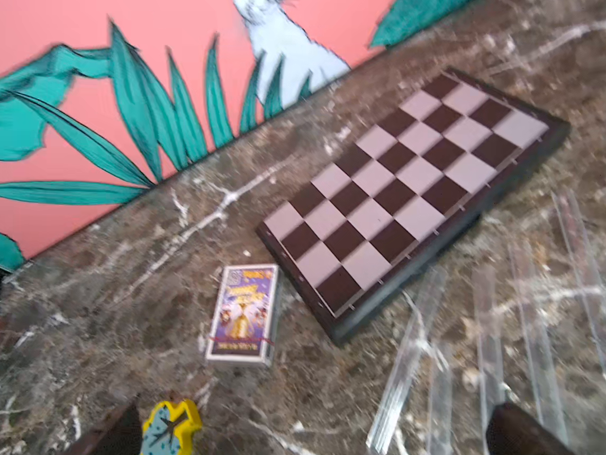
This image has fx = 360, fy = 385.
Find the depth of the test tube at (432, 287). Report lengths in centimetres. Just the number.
31.5
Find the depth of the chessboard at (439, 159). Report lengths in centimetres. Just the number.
34.6
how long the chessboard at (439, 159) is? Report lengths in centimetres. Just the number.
27.7
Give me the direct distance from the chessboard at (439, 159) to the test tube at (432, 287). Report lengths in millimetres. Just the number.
117
